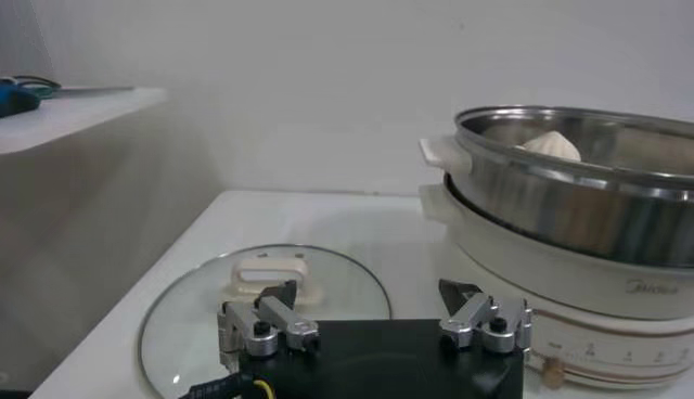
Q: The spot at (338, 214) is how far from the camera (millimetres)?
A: 662
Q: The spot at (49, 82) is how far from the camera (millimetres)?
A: 622
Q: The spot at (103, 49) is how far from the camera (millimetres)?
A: 651
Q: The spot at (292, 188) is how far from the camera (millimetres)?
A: 749
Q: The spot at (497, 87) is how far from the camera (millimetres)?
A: 642
